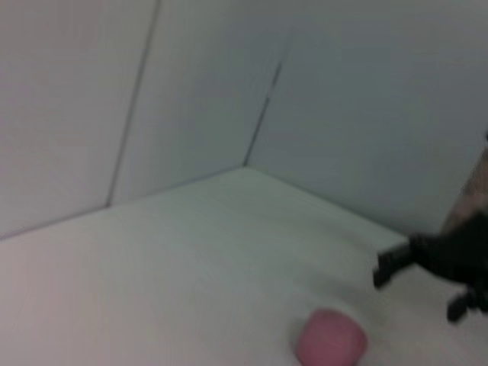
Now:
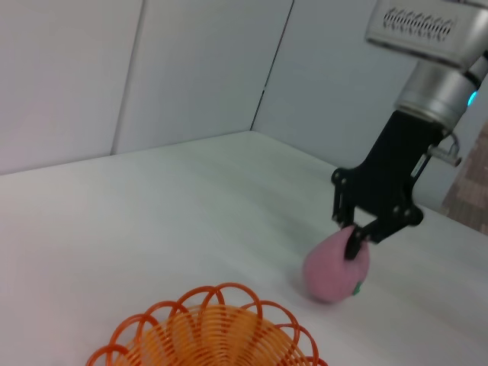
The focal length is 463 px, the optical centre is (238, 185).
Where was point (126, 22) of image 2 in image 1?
[120, 83]
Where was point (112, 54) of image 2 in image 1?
[107, 115]
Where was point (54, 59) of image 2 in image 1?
[49, 127]
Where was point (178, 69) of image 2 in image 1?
[172, 119]
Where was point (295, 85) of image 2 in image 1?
[287, 121]
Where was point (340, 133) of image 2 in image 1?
[333, 168]
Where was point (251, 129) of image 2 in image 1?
[245, 164]
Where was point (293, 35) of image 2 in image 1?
[285, 72]
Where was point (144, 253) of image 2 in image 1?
[145, 328]
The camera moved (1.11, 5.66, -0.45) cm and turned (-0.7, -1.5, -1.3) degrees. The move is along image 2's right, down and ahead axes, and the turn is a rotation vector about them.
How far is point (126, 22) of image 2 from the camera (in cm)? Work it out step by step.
Match in image 1: (120, 83)
Lens distortion: small
Without the rotation = (120, 83) rotated by (0.7, 1.5, 1.3) degrees = (135, 75)
Disparity in y = 75 - 22 = 53 px
Pixels from centre = 75 - 185 = -110 px
Depth = (focal length * move down - pixels from centre * move ahead) / disparity = (463 * 5.66 - (-110) * (-0.45)) / 53 = (2620.58 - 49.5) / 53 = 2571.08 / 53 = 48.5 cm
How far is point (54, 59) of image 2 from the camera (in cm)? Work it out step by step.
Match in image 1: (49, 127)
Lens distortion: small
Without the rotation = (49, 127) rotated by (0.7, 1.5, 1.3) degrees = (64, 118)
Disparity in y = 118 - 59 = 59 px
Pixels from centre = 118 - 185 = -67 px
Depth = (focal length * move down - pixels from centre * move ahead) / disparity = (463 * 5.66 - (-67) * (-0.45)) / 59 = (2620.58 - 30.15) / 59 = 2590.43 / 59 = 43.9 cm
